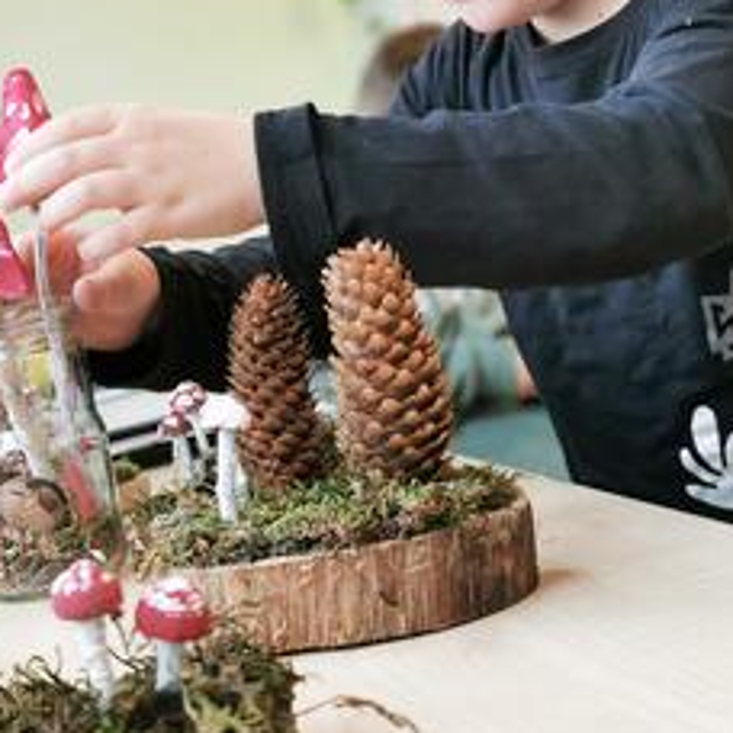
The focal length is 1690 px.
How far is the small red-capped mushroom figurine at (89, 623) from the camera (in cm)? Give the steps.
Endpoints: (57, 574), (114, 692)
True size ≈ 3.9 cm
Apparent size = √((114 − 57)² + (692 − 574)²) = 131 px
Distance from the camera = focal length × true size / apparent size = 1690 × 3.9 / 131 = 50.3 cm
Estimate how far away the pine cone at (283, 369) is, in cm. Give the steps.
Endpoints: (255, 278), (304, 484)
True size ≈ 9.1 cm
Apparent size = √((304 − 255)² + (484 − 278)²) = 212 px
Distance from the camera = focal length × true size / apparent size = 1690 × 9.1 / 212 = 72.5 cm
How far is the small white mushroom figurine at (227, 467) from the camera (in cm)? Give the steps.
Endpoints: (224, 394), (224, 521)
True size ≈ 5.3 cm
Apparent size = 521 − 394 = 127 px
Distance from the camera = focal length × true size / apparent size = 1690 × 5.3 / 127 = 70.5 cm
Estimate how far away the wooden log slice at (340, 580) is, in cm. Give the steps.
Endpoints: (216, 614), (536, 538)
True size ≈ 12.2 cm
Apparent size = √((536 − 216)² + (614 − 538)²) = 329 px
Distance from the camera = focal length × true size / apparent size = 1690 × 12.2 / 329 = 62.7 cm
